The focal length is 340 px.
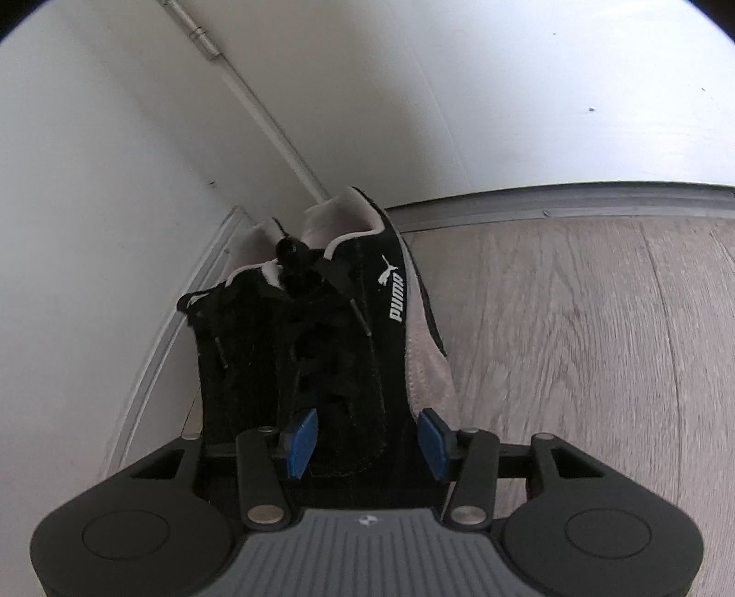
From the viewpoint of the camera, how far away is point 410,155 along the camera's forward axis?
0.922 ft

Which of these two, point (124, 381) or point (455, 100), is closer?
point (455, 100)

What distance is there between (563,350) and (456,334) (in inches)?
3.40

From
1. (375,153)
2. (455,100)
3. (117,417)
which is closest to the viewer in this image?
(455,100)

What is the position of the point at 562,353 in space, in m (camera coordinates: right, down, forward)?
(0.139, 0.018, 0.216)

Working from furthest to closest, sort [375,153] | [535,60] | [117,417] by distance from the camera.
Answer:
[117,417]
[375,153]
[535,60]

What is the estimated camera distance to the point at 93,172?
0.893ft

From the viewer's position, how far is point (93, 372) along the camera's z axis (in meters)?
0.333

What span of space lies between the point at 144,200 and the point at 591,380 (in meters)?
0.492

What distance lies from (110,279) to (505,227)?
0.455m

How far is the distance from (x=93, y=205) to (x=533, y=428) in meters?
0.492

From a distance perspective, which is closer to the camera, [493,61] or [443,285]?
[493,61]

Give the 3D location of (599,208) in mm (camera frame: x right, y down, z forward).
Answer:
(202, -105, 236)

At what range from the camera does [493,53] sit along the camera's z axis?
170 millimetres

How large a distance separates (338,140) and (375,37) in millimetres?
114

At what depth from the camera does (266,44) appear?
0.199 metres

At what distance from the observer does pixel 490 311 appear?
26.2 centimetres

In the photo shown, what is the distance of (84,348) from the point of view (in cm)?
32.1

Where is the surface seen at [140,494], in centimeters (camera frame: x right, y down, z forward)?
(-4.6, 3.4, 5.2)

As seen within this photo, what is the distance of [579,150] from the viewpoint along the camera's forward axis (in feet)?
0.699

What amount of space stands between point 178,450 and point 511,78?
285 millimetres

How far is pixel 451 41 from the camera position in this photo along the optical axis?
0.563 ft

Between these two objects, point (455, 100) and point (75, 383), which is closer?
point (455, 100)
